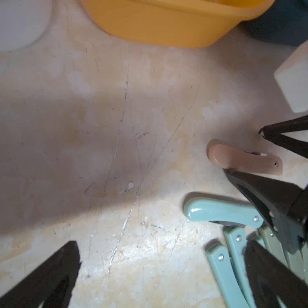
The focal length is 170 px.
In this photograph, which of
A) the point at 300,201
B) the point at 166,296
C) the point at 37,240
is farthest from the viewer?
the point at 166,296

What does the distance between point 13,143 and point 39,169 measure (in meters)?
0.03

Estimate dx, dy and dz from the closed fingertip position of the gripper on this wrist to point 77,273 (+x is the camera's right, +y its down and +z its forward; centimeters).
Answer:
(-4.5, 1.2, 0.1)

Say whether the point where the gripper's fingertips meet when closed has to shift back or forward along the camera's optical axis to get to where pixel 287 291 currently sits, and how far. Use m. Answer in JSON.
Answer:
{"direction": "back", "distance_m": 0.033}

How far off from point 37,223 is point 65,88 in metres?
0.10

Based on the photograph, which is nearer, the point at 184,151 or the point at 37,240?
the point at 37,240

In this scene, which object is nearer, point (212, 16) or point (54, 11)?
point (212, 16)

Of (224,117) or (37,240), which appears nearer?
(37,240)

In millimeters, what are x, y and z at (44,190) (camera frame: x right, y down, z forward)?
(-88, 27, 141)

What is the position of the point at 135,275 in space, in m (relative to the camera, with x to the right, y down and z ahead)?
(-0.017, 0.105, 0.161)

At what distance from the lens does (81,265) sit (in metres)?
0.15

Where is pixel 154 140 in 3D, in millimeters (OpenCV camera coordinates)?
(0, -12, 167)

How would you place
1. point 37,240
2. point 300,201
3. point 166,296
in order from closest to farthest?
point 300,201
point 37,240
point 166,296

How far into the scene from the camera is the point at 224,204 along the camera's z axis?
0.590 feet

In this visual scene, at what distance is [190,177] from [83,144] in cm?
10.6

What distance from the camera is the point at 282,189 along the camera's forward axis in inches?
4.83

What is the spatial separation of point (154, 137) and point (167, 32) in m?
0.08

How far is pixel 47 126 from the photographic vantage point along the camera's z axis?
0.467 feet

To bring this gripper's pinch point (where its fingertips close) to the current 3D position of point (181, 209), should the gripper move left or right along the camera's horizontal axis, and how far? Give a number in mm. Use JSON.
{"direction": "right", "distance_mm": 25}

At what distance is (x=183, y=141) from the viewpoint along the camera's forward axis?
176 mm

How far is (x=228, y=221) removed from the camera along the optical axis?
18.2 centimetres

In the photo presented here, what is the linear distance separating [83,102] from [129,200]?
0.298 ft

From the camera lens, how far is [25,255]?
13.7 cm

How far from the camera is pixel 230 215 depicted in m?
0.18

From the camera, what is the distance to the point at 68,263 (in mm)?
88

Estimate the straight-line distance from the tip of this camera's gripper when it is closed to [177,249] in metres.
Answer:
0.09

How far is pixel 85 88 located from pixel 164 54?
0.273 feet
